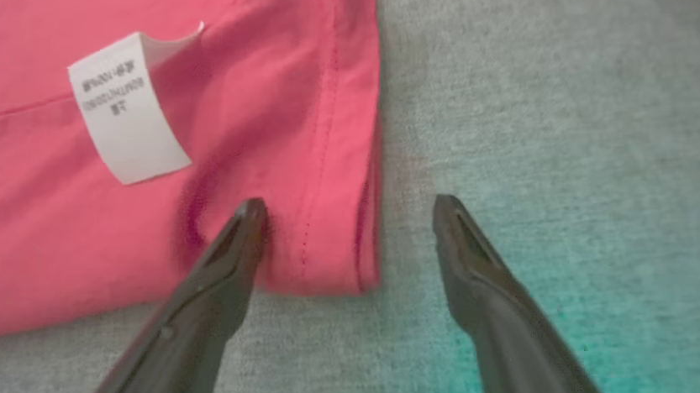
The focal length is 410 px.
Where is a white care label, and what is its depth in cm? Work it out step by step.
Position in the image: (138, 148)
Edges: (131, 35), (172, 171)
Size in pixels = sqrt((172 - 131)^2 + (171 - 35)^2) = 142 px
True size: about 3.5 cm
Distance from the camera = focal length * true size / size in pixels = 410 * 3.5 / 142 = 10.1 cm
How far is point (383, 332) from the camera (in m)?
0.10
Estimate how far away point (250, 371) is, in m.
0.10
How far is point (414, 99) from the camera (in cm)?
12.1
